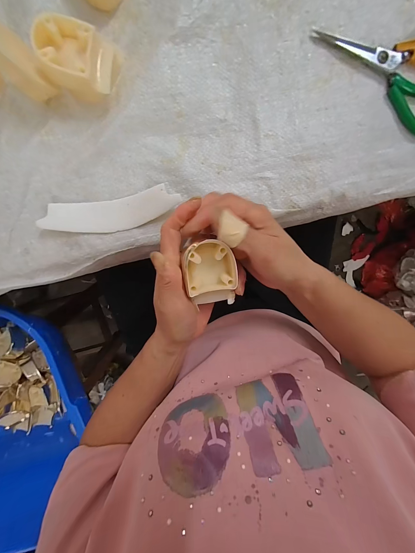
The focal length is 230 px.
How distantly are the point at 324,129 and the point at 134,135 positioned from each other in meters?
0.209

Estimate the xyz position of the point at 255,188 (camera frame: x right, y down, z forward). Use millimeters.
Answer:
(56, -101, 258)

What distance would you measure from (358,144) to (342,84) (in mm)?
65

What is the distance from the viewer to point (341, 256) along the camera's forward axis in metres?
0.998

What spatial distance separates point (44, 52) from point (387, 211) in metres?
1.170

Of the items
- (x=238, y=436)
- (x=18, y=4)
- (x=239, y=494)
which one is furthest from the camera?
(x=18, y=4)

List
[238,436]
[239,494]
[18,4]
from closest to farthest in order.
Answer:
[239,494], [238,436], [18,4]

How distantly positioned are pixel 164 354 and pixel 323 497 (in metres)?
0.162

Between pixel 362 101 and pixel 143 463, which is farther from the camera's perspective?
pixel 362 101

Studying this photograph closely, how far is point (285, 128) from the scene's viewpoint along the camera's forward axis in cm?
24.7

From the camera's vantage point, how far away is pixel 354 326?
0.768 ft

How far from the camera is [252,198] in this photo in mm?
260

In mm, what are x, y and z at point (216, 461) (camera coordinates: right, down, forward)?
(7, 145, 177)

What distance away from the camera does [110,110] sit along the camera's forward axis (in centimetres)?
24.2

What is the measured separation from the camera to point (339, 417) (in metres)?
0.180

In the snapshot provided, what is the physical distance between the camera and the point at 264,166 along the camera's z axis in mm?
253

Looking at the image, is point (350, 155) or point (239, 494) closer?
point (239, 494)

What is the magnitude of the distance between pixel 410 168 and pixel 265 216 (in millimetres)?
210

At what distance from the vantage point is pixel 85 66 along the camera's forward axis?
0.671 ft

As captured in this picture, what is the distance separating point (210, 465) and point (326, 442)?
9.1 centimetres

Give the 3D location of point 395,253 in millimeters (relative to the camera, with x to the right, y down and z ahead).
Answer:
(791, -96, 934)

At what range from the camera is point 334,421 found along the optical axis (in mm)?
179

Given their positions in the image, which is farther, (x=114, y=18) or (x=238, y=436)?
(x=114, y=18)
